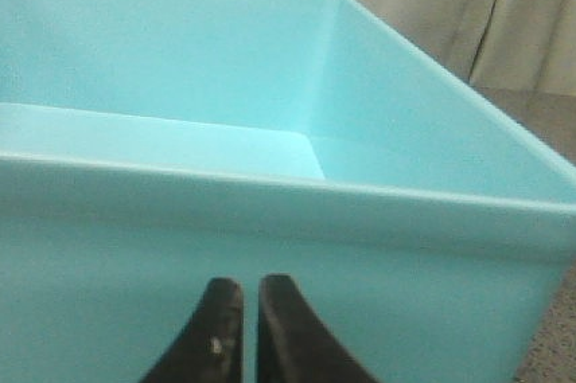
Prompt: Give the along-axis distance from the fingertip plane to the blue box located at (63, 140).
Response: 28.5 centimeters in the pointing direction.

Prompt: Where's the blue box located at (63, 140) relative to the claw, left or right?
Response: Going by the photo, left.

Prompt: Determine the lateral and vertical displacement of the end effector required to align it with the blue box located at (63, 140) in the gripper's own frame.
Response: Go 10.7 centimeters left and 5.3 centimeters down.

